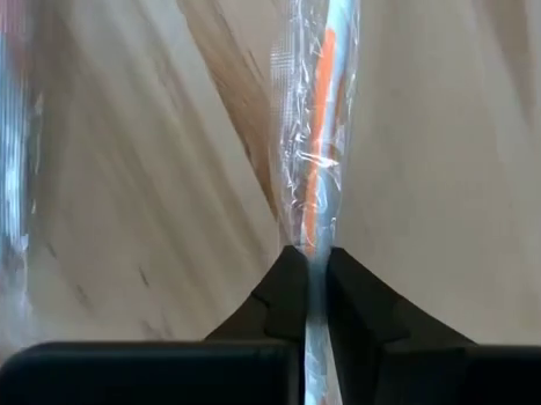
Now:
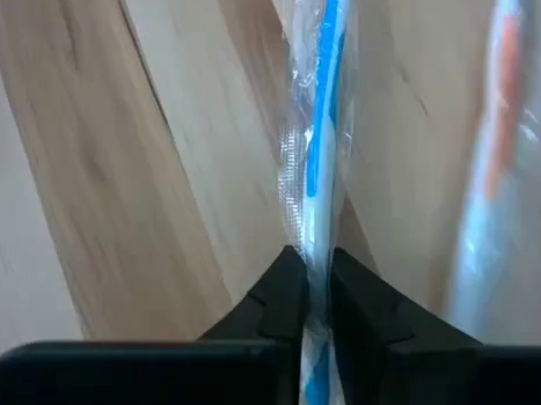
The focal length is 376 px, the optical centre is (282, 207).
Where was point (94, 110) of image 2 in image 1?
out of view
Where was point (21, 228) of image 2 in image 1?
out of view
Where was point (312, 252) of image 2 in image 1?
moved
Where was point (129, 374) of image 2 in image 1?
on the gripper
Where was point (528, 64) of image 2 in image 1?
out of view
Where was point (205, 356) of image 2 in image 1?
on the gripper
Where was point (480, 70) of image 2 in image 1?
out of view
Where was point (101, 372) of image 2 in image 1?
on the gripper
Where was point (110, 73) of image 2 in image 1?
out of view
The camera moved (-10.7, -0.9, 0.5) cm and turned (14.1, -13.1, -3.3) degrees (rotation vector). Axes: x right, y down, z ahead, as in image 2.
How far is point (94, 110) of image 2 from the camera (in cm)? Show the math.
Same point in image 1: out of view, so can't triangulate
Estimated depth ≈ 11.5 cm
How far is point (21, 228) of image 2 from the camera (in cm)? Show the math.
Same point in image 1: out of view, so can't triangulate
Estimated depth ≈ 11.0 cm
